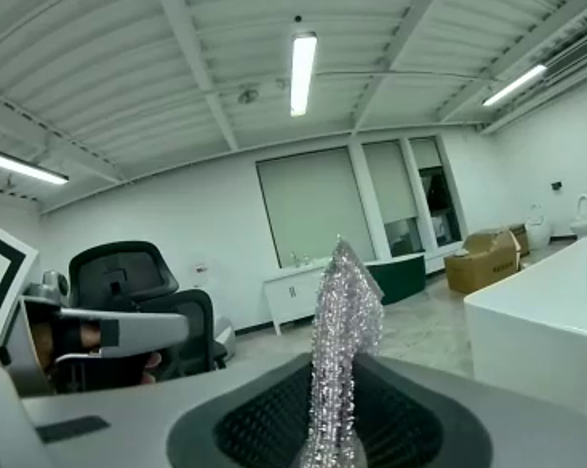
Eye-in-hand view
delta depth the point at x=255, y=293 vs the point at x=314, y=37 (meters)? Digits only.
2.03
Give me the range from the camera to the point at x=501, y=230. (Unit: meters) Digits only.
2.27
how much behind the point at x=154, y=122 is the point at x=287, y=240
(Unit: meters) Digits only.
1.07
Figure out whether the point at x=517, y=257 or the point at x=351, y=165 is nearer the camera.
point at x=517, y=257
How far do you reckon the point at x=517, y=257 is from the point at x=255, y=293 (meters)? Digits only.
3.62
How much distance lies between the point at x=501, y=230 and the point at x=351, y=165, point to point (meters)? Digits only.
2.53
